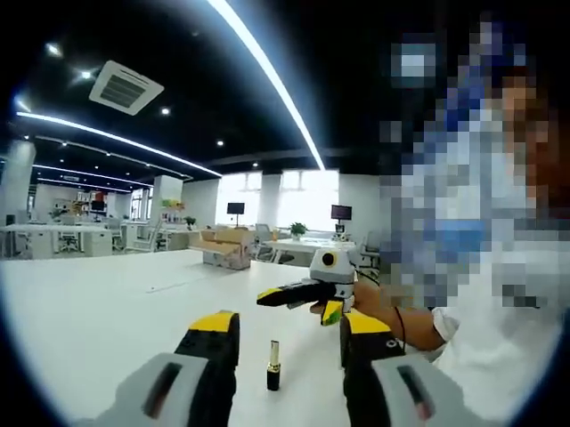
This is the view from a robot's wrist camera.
Of the spot at pixel (280,182) and the spot at pixel (237,247), the one with the larger depth is the spot at pixel (280,182).
The spot at pixel (354,298) and the spot at pixel (222,217) differ in depth, and the closer of them is the spot at pixel (354,298).
The spot at pixel (327,223) appears at a camera distance of 15.0 feet.
The spot at pixel (127,224) appears at a camera distance of 11.9 feet.
Relative to the camera, the spot at pixel (242,208) sits at a depth of 16.7 feet.
